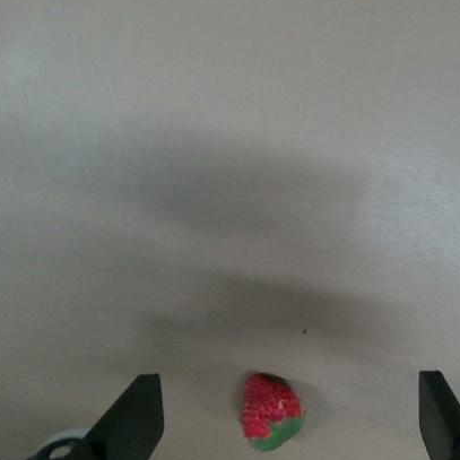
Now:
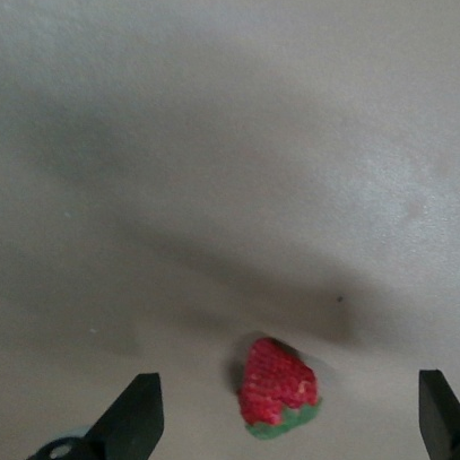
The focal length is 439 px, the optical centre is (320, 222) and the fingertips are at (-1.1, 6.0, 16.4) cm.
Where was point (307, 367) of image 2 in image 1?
[289, 390]
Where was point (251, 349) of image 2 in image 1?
[244, 384]
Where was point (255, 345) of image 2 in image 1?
[248, 380]
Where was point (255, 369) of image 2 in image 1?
[248, 398]
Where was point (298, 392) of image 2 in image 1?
[278, 409]
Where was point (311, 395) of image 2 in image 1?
[290, 409]
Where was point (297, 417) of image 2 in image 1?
[282, 429]
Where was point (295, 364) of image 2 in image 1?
[276, 388]
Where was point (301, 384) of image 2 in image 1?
[279, 402]
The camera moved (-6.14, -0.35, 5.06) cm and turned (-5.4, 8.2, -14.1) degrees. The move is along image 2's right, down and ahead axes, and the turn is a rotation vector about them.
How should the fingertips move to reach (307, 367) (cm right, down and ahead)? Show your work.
Match in image 1: (289, 390)
Lens distortion: small
With the camera's turn undone = (289, 390) rotated by (5.4, -8.2, 14.1) degrees = (192, 328)
Parallax in x = 192 - 307 = -115 px
Pixels from centre = 192 - 320 = -128 px
Depth = (focal length * move right - pixels from centre * move ahead) / parallax = (439 * (-6.14) - (-128) * 5.06) / (-115) = (-2695.46 - (-647.68)) / (-115) = -2047.78 / (-115) = 17.8 cm
Right of the camera = (x - centre x) * depth / focal length = (307 - 320) * 17.8 / 439 = -0.5 cm
Down from the camera = (y - centre y) * depth / focal length = (367 - 222) * 17.8 / 439 = 5.9 cm
Offset = (right, down, depth) - fingertips = (-0.5, 5.9, 17.8) - (-1.1, 6.0, 16.4) = (0.6, -0.1, 1.4) cm
If I closed now, would that point be between the fingertips? maybe
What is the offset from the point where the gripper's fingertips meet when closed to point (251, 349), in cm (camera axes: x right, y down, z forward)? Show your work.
Match in image 1: (244, 384)
Lens distortion: small
With the camera's turn undone = (244, 384) rotated by (5.4, -8.2, 14.1) degrees = (148, 313)
Parallax in x = 148 - 251 = -103 px
Pixels from centre = 148 - 320 = -172 px
Depth = (focal length * move right - pixels from centre * move ahead) / parallax = (439 * (-6.14) - (-172) * 5.06) / (-103) = (-2695.46 - (-870.32)) / (-103) = -1825.14 / (-103) = 17.7 cm
Right of the camera = (x - centre x) * depth / focal length = (251 - 320) * 17.7 / 439 = -2.8 cm
Down from the camera = (y - centre y) * depth / focal length = (349 - 222) * 17.7 / 439 = 5.1 cm
Offset = (right, down, depth) - fingertips = (-2.8, 5.1, 17.7) - (-1.1, 6.0, 16.4) = (-1.7, -0.9, 1.3) cm
If I closed now, would that point be between the fingertips? no
